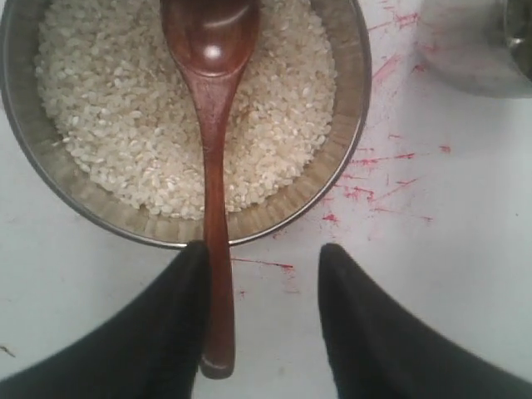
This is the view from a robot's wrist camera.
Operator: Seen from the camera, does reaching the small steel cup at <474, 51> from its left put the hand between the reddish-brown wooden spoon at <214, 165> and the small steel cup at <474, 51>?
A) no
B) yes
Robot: B) yes
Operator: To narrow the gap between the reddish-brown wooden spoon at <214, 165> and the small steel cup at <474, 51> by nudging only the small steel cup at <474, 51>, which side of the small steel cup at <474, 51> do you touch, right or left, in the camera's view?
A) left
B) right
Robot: B) right
